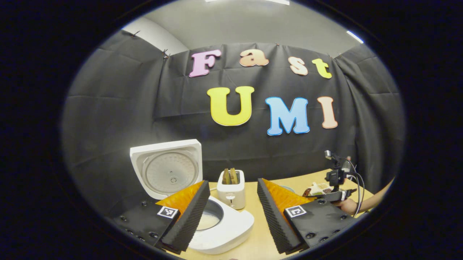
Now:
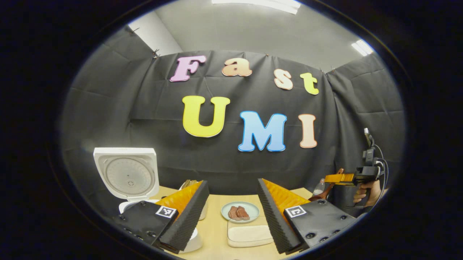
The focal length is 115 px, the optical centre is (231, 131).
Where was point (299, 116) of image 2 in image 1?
[318, 99]
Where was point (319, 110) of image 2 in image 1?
[335, 92]
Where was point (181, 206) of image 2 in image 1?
on the gripper
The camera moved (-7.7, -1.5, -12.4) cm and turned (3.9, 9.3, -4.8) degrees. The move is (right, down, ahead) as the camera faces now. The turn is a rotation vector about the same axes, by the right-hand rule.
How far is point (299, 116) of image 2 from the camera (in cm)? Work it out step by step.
Match in image 1: (318, 99)
Lens distortion: too large to triangulate
Depth by eye ≈ 79.3 cm
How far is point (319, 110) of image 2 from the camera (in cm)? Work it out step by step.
Match in image 1: (335, 92)
Lens distortion: too large to triangulate
Depth by eye ≈ 80.9 cm
